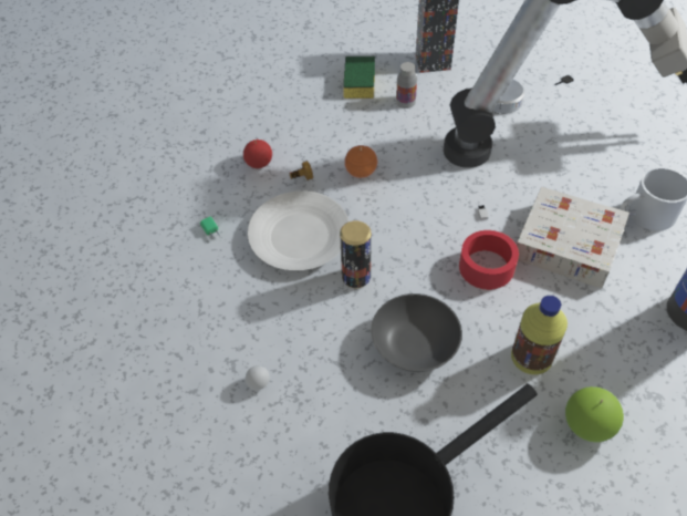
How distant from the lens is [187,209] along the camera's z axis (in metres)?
1.437

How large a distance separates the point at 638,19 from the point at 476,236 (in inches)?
18.23

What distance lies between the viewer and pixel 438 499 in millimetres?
1078

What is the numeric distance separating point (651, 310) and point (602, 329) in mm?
95

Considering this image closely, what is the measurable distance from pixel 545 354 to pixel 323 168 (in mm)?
595

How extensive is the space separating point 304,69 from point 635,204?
0.780 meters

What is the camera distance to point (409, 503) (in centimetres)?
107.5

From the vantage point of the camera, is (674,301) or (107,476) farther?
(674,301)

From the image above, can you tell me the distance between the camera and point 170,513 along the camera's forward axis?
1.075 m

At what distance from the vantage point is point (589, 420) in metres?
1.084

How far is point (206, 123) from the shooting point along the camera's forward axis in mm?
1588

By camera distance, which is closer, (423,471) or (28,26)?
(423,471)

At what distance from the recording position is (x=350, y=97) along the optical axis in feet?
5.315

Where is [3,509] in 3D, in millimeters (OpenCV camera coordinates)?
(-516, 383, 1080)

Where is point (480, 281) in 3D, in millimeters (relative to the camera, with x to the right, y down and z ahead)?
(239, 41, 1291)

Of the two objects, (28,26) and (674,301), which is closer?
(674,301)

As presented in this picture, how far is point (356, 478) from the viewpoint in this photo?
1098mm
